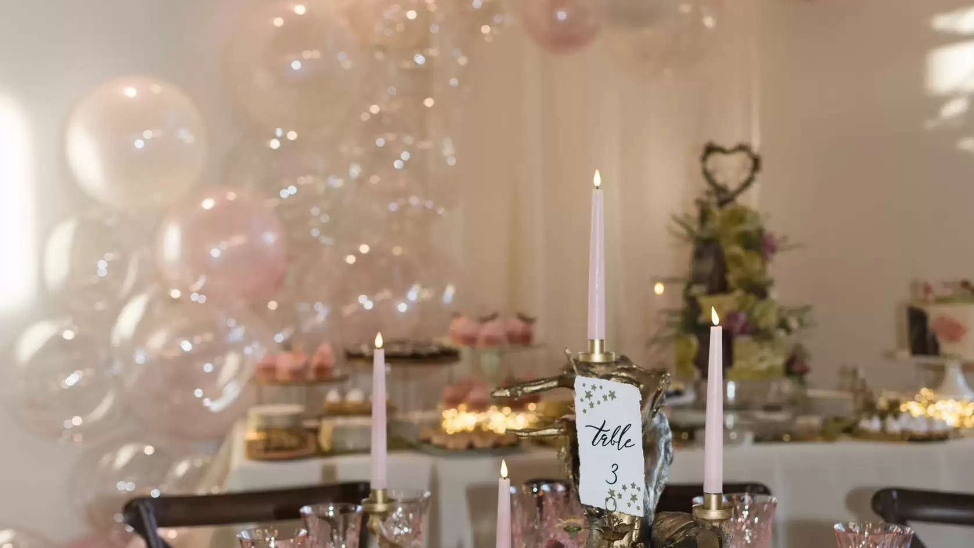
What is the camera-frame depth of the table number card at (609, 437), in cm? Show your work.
Edges: (606, 378), (612, 511)
Real size across the line of sight ≈ 15.5 cm
Apparent size = √((612 - 606)² + (511 - 378)²) = 133 px
Focal length ≈ 1440 px
Distance from the camera = focal length · real size / apparent size = 1440 · 15.5 / 133 = 167.8 cm
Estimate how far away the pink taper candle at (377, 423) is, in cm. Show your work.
Edges: (379, 332), (378, 494)
Real size across the line of sight ≈ 21.1 cm
Apparent size = √((379 - 378)² + (494 - 332)²) = 162 px
Distance from the camera = focal length · real size / apparent size = 1440 · 21.1 / 162 = 187.6 cm
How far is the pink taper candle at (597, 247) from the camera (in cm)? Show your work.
Edges: (597, 171), (597, 343)
Real size across the line of sight ≈ 19.8 cm
Apparent size = 343 - 171 = 172 px
Distance from the camera = focal length · real size / apparent size = 1440 · 19.8 / 172 = 165.8 cm
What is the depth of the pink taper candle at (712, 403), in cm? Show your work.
Edges: (713, 309), (713, 497)
Real size across the line of sight ≈ 21.1 cm
Apparent size = 497 - 309 = 188 px
Distance from the camera = focal length · real size / apparent size = 1440 · 21.1 / 188 = 161.6 cm
